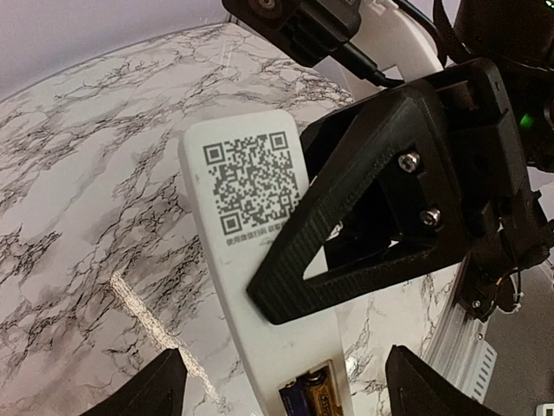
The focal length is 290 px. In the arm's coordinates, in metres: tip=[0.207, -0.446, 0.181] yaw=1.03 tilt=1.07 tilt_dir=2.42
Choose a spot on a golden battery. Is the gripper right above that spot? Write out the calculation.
Golden battery: at (318, 385)
Where the gripper would land: (285, 366)
Error right in the picture: about 0.016 m
Error up in the picture: about -0.007 m
Picture right, in the arm's axes = (cos(yaw), sin(yaw)) = (cos(1.03), sin(1.03)) = (0.515, 0.857)
Picture up, in the arm's axes = (-sin(yaw), cos(yaw)) = (-0.857, 0.515)
Move = error right * picture right + error up * picture up = 0.016 * (0.515, 0.857) + (-0.007) * (-0.857, 0.515) = (0.014, 0.010) m
New position = tip + move = (0.207, -0.446) + (0.014, 0.010) = (0.221, -0.436) m
Length of the move = sqrt(0.014^2 + 0.010^2) = 0.017 m
Lined up (within 0.02 m)? 0.017 < 0.02, so yes
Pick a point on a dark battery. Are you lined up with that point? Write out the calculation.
Dark battery: at (293, 394)
Where the gripper would land: (285, 366)
Error right in the picture: about 0.005 m
Error up in the picture: about -0.010 m
Picture right, in the arm's axes = (cos(yaw), sin(yaw)) = (cos(1.03), sin(1.03)) = (0.515, 0.857)
Picture up, in the arm's axes = (-sin(yaw), cos(yaw)) = (-0.857, 0.515)
Move = error right * picture right + error up * picture up = 0.005 * (0.515, 0.857) + (-0.010) * (-0.857, 0.515) = (0.011, -0.001) m
New position = tip + move = (0.207, -0.446) + (0.011, -0.001) = (0.218, -0.447) m
Length of the move = sqrt(0.011^2 + (-0.001)^2) = 0.011 m
Lined up (within 0.02 m)? 0.011 < 0.02, so yes
